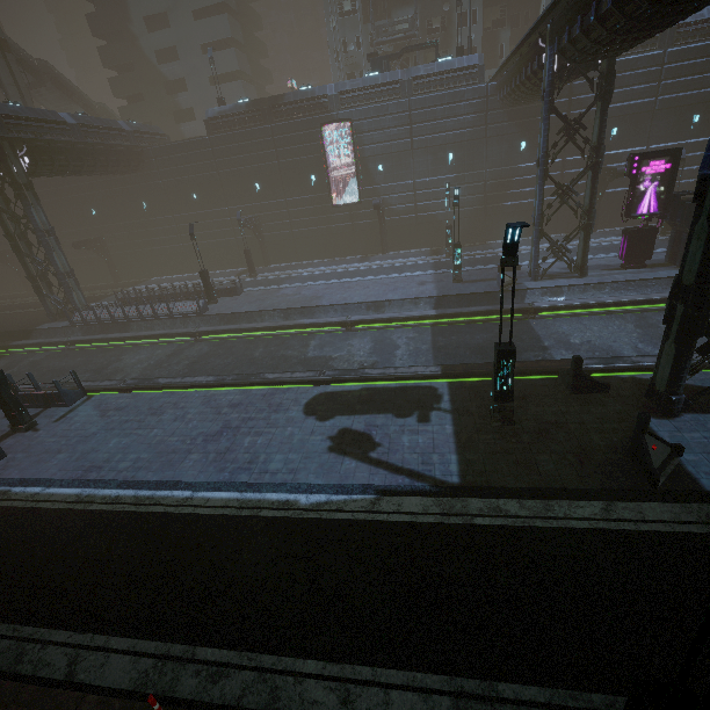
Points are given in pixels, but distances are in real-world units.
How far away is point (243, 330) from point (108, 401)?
9.12 m

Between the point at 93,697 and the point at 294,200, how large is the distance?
35.4 metres

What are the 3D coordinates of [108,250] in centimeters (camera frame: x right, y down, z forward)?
(-2660, -1131, 4014)

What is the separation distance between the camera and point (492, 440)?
10262mm

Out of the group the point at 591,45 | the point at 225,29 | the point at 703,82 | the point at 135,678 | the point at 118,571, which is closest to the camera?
the point at 135,678

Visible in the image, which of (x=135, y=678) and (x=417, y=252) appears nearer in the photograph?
(x=135, y=678)

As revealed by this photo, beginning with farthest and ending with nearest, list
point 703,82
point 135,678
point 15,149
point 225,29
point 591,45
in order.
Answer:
point 225,29, point 703,82, point 15,149, point 591,45, point 135,678

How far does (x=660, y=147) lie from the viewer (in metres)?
29.1

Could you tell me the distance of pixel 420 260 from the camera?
1218 inches

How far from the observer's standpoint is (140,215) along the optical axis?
38.2 meters

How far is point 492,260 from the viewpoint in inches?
1096

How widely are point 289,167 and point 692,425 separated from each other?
33.9m

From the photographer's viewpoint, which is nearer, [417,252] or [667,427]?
[667,427]

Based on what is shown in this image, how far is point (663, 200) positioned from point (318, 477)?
23.4 meters

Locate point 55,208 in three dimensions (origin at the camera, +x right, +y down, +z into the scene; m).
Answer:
(-31.65, -15.47, 39.30)

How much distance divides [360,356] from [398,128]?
907 inches

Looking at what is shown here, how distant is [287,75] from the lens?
222 ft

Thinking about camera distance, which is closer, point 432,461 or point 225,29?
point 432,461

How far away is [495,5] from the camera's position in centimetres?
3858

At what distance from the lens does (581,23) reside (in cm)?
1403

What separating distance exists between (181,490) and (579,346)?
655 inches

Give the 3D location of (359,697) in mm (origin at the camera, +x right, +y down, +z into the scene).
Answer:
(63, 5194, 5554)

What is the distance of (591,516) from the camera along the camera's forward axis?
776 centimetres
